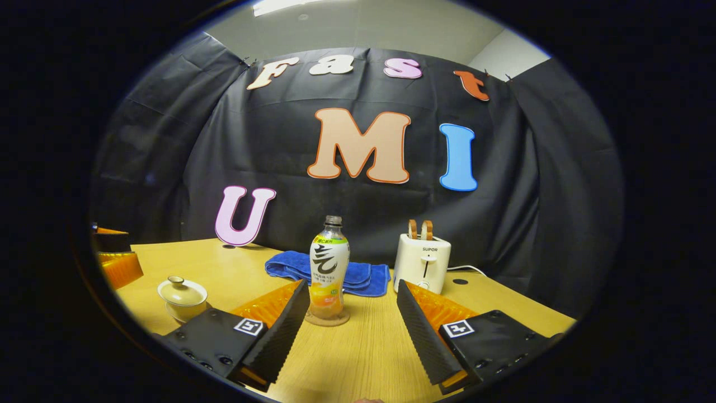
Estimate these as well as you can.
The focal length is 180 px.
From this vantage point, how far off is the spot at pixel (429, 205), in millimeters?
608 millimeters
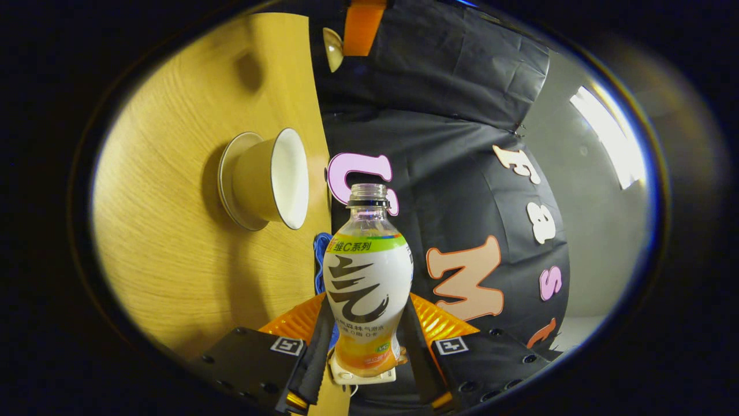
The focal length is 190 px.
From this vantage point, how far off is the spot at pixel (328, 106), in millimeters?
877 millimeters
